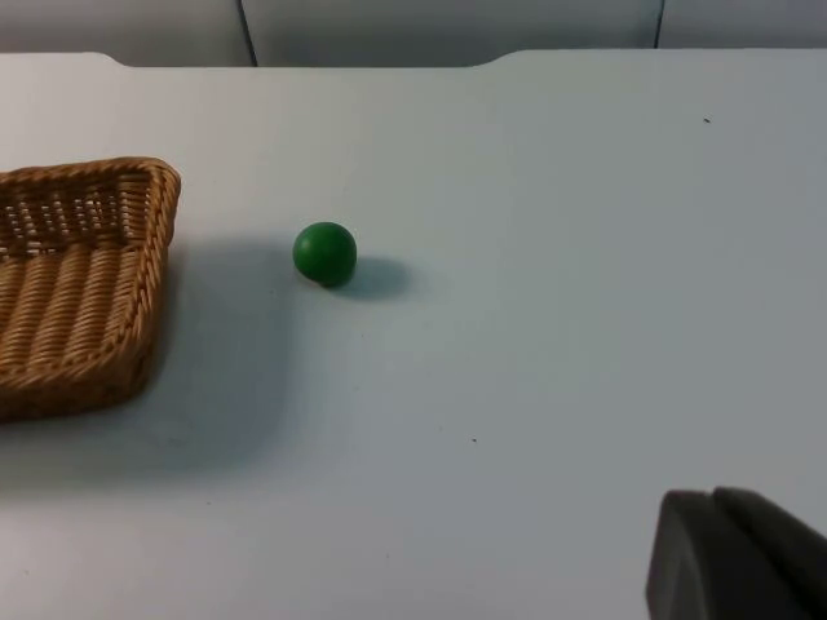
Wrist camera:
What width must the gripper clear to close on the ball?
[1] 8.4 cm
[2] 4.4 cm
2
